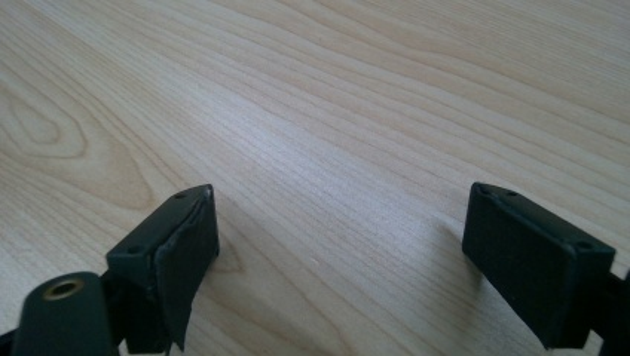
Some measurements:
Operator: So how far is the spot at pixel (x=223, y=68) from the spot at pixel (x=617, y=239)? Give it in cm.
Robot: That's roughly 16.8 centimeters.
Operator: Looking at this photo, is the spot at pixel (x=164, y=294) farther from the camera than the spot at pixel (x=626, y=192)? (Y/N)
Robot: N
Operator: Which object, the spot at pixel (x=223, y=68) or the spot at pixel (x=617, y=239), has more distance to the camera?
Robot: The spot at pixel (x=223, y=68) is farther.
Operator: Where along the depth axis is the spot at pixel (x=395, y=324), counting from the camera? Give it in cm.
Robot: 10.2 centimeters.
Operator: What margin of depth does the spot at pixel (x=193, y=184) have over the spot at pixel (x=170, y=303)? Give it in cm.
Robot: Something like 5.9 centimeters.
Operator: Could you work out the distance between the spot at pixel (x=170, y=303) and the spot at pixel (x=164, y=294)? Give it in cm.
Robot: ~0.3 centimeters
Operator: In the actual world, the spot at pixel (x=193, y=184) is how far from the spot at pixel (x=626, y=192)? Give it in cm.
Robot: Roughly 16.4 centimeters.
